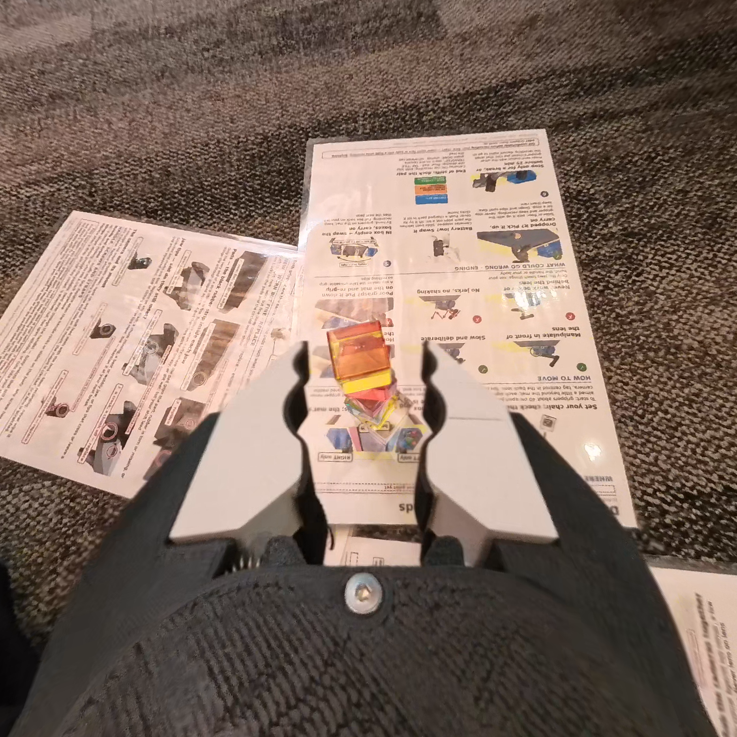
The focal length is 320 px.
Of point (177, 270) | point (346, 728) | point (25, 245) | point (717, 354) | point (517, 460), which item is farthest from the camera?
point (25, 245)

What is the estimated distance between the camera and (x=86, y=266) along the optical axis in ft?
1.197

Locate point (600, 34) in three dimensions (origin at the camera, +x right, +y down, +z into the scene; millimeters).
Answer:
(310, -449, 434)

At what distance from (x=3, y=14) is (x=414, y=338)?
0.921m

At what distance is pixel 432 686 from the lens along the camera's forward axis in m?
0.041

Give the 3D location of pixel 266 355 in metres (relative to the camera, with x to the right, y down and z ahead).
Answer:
(-0.102, -0.013, 0.316)

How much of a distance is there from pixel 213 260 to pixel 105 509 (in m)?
0.265

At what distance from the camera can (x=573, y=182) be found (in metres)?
0.360

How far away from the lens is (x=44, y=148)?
1.427 feet

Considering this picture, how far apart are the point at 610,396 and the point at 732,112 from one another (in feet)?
1.295

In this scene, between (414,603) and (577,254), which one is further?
(577,254)

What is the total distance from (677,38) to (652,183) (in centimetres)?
25.4

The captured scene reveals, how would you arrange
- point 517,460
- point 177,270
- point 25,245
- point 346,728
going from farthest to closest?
point 25,245
point 177,270
point 517,460
point 346,728

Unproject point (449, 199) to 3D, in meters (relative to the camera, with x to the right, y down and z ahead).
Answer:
(0.091, -0.191, 0.363)

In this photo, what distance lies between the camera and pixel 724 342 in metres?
0.291

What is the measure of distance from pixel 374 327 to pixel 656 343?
1.012 feet

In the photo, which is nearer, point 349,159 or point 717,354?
point 717,354

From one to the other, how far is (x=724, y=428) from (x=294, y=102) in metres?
0.592

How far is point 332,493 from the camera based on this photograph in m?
0.265

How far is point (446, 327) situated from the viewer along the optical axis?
1.029 ft

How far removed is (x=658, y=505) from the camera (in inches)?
9.96

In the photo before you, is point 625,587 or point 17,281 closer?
point 625,587

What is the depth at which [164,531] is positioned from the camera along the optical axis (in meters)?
0.062
